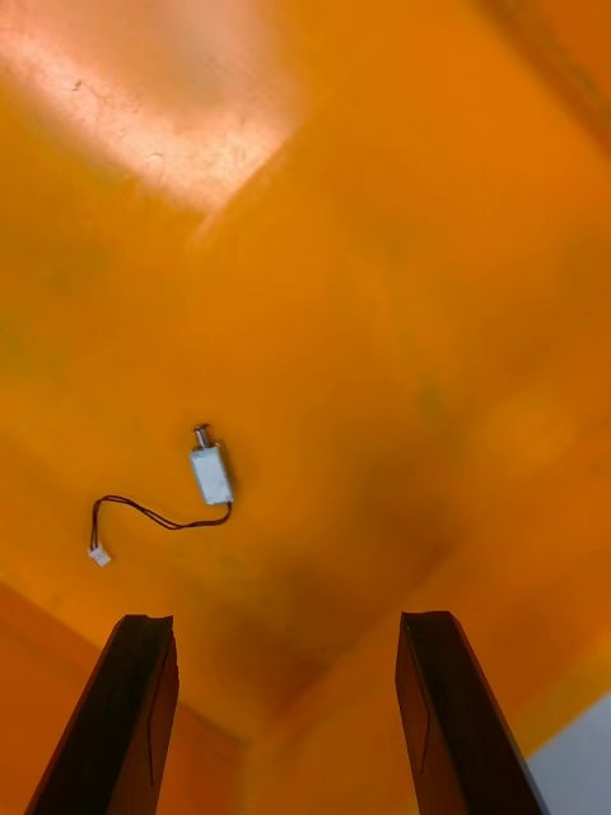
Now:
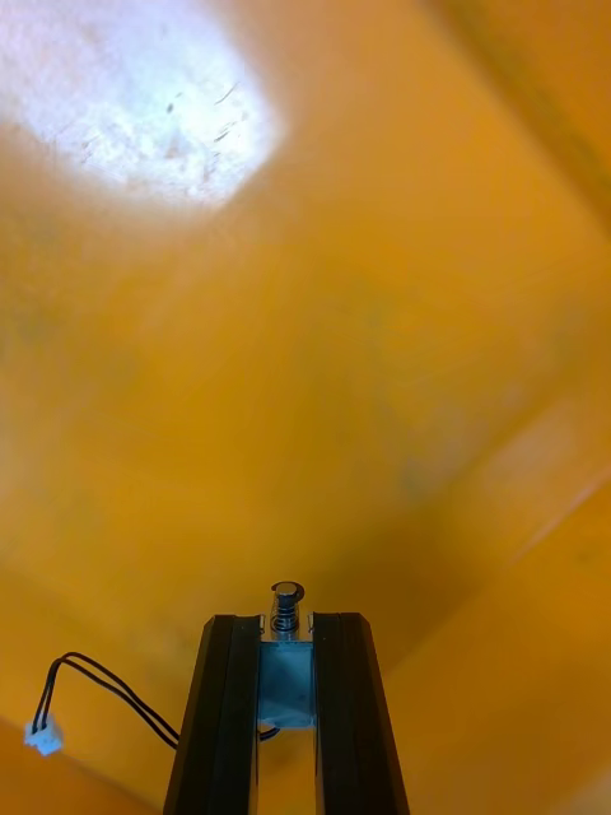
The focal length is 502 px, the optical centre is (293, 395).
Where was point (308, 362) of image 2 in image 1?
[340, 291]
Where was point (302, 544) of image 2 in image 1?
[335, 465]
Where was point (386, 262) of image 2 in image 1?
[410, 196]
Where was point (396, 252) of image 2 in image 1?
[420, 187]
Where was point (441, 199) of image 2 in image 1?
[461, 135]
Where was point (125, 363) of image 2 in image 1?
[175, 294]
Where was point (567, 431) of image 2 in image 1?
[585, 356]
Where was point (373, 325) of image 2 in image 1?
[399, 255]
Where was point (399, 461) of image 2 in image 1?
[425, 386]
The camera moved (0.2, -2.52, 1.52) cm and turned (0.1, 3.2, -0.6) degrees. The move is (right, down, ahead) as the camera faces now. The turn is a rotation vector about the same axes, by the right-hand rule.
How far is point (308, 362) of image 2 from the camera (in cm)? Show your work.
Same point in image 1: (340, 291)
Lens distortion: small
With the camera's turn undone = (340, 291) rotated by (-0.1, -3.2, 0.6) degrees = (313, 293)
Disparity in y = 293 − 362 = -69 px
Pixels from centre = 293 − 395 = -102 px
Depth = (focal length × move down − pixels from centre × move ahead) ÷ disparity = (502 × (-2.52) − (-102) × 1.52) ÷ (-69) = (-1265.04 − (-155.04)) ÷ (-69) = -1110 ÷ (-69) = 16.1 cm
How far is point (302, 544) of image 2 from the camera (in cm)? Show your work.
Same point in image 1: (335, 465)
Lens distortion: small
With the camera's turn undone = (335, 465) rotated by (-0.1, -3.2, 0.6) degrees = (306, 466)
Disparity in y = 466 − 544 = -78 px
Pixels from centre = 466 − 395 = 71 px
Depth = (focal length × move down − pixels from centre × move ahead) ÷ disparity = (502 × (-2.52) − 71 × 1.52) ÷ (-78) = (-1265.04 − 107.92) ÷ (-78) = -1372.96 ÷ (-78) = 17.6 cm
